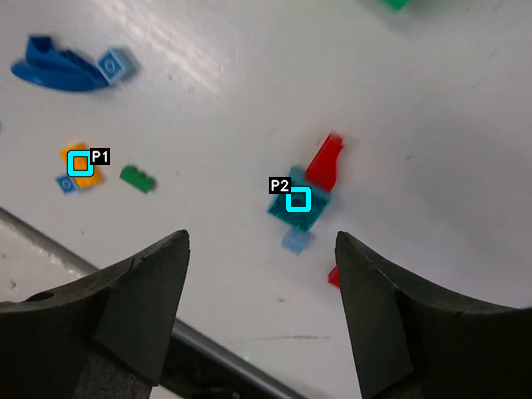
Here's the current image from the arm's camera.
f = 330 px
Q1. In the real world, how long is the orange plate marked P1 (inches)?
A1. Around 1.3 in

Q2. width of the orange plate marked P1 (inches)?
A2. Around 0.8 in

